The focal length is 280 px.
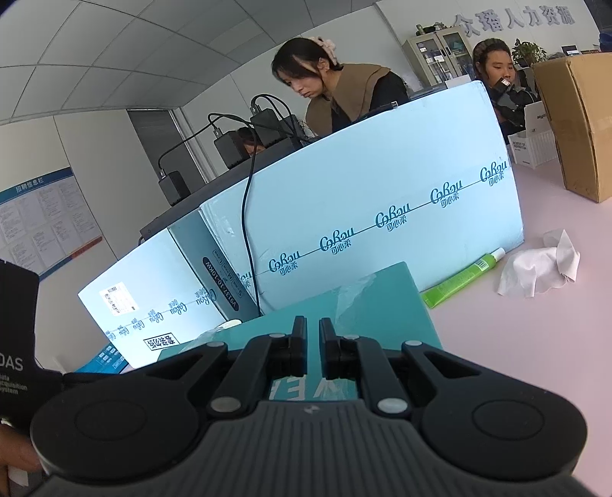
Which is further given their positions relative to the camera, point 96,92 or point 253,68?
point 253,68

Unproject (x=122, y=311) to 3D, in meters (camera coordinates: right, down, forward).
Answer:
(-0.437, 0.135, 0.551)

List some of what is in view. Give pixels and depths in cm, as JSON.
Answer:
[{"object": "green tube", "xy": [463, 277], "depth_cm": 38.2}, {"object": "crumpled tissue", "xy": [539, 267], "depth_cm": 29.8}, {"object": "pale blue carton", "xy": [382, 198], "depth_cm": 37.1}]

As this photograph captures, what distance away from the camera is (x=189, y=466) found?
3.7 centimetres

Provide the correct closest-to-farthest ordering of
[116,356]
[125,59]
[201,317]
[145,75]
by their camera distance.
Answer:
[201,317], [116,356], [125,59], [145,75]

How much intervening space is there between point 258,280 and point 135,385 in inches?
15.09

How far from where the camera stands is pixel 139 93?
2409mm

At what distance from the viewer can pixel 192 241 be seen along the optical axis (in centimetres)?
46.0

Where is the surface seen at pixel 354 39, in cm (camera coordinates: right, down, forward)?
(58.9, -283.2, 294.7)

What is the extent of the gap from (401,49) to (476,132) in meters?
3.74

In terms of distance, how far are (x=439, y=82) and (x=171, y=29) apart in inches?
118.13

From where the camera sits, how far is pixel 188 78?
281.8cm

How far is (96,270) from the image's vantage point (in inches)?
70.96

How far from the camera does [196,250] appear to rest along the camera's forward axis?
18.13 inches

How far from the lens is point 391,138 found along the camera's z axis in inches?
13.36

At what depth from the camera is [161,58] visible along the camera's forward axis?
2.03 metres

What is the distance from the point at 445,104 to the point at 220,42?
10.391 ft

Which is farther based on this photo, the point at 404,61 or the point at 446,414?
the point at 404,61
